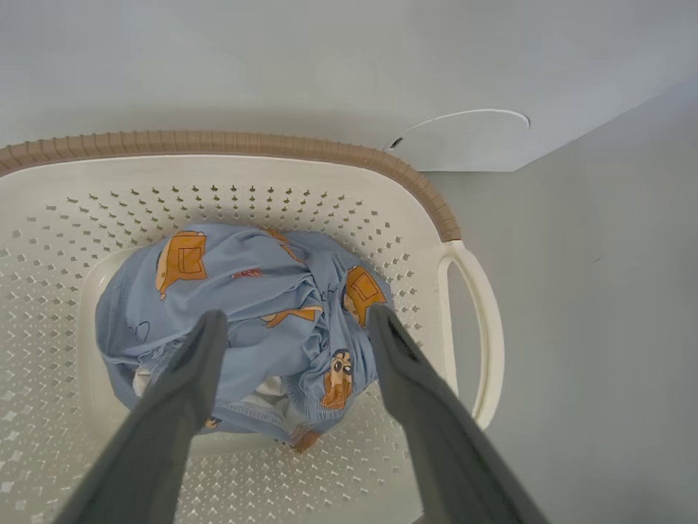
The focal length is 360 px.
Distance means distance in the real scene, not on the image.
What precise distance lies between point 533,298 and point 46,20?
44.7 cm

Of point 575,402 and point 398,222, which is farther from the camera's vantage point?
point 575,402

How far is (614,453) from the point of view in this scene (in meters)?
0.413

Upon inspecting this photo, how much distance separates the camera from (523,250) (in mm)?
411

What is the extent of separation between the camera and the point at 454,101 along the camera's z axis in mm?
240

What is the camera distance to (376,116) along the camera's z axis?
9.64 inches

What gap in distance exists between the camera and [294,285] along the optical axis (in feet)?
0.831

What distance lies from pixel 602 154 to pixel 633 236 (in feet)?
0.348

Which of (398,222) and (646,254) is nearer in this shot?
(398,222)

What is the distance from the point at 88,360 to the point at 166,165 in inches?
6.76

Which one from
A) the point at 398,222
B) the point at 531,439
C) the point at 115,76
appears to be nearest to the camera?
the point at 115,76

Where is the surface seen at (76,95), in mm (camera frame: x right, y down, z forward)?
(-146, -90, 171)

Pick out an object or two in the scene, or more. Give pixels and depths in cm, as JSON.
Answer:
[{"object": "clothes", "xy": [251, 284], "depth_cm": 24.6}, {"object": "basket", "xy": [171, 142], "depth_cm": 18.4}]

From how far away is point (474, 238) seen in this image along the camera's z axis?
15.59 inches

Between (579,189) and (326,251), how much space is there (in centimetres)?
34.1

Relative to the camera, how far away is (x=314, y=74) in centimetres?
18.7

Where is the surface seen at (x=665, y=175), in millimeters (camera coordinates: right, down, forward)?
(407, -112, 488)

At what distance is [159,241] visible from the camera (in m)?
0.249
